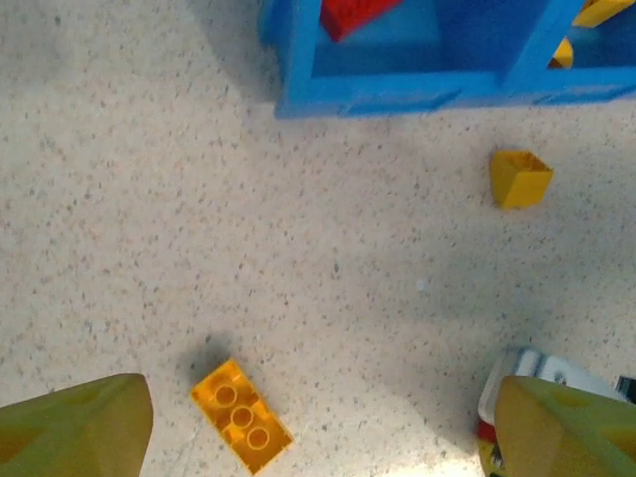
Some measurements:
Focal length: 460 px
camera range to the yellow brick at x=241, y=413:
27.4 cm
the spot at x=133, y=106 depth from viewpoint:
28.6 cm
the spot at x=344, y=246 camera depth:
31.7 cm
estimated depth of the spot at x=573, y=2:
24.7 cm
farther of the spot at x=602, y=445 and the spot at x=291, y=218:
The spot at x=291, y=218
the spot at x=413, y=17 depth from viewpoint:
33.8 cm
